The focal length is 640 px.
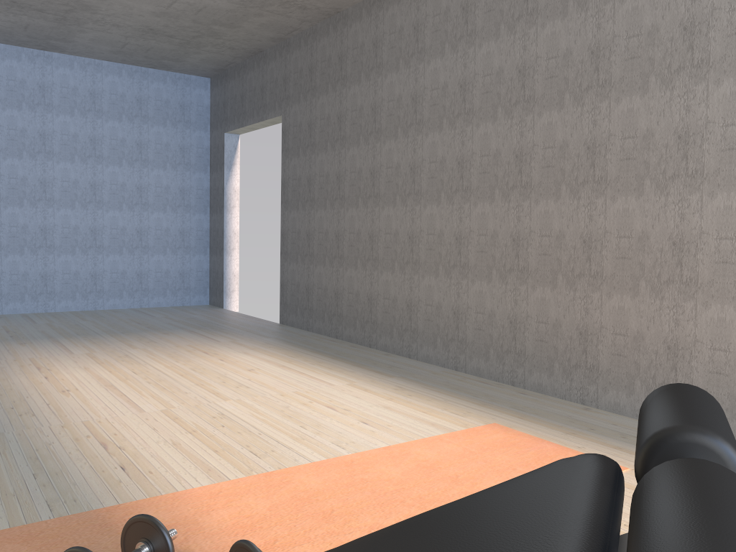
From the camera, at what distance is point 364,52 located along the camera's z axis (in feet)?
16.7

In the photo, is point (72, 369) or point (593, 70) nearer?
point (593, 70)

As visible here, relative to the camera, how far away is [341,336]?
5447mm

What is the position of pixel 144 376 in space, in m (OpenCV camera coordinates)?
(-1.37, 0.62, 3.92)

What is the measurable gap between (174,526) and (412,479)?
86cm

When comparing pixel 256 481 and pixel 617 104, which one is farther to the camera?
pixel 617 104

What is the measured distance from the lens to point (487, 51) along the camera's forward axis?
3991 mm

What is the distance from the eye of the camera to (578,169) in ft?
11.4

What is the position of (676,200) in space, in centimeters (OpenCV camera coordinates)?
(146, -36, 301)

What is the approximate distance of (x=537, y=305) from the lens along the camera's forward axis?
3.71 meters

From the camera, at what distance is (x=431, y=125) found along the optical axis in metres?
4.44

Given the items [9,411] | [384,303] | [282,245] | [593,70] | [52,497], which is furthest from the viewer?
[282,245]

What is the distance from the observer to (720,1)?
2833 mm

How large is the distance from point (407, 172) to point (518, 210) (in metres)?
1.11

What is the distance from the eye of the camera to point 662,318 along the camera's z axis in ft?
10.1

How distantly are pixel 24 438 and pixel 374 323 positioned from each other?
2.79 meters

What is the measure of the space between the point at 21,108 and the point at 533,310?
18.8 feet

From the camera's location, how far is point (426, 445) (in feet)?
8.94

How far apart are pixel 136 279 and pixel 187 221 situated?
0.92 metres

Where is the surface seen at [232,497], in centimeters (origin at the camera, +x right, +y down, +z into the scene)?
(-46, 75, 216)

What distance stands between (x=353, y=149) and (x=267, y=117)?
1664 millimetres

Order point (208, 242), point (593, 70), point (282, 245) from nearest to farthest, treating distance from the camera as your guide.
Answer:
1. point (593, 70)
2. point (282, 245)
3. point (208, 242)

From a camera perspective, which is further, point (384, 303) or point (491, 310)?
point (384, 303)
